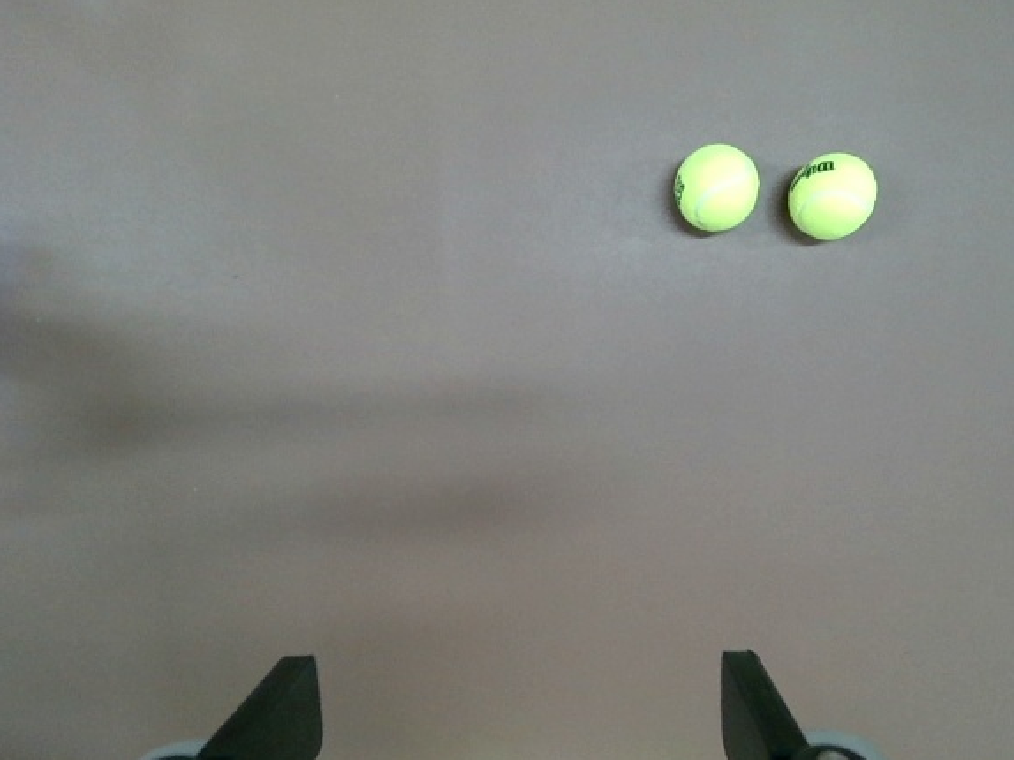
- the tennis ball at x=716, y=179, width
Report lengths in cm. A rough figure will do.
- 7 cm.
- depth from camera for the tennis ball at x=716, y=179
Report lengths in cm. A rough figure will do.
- 53 cm.
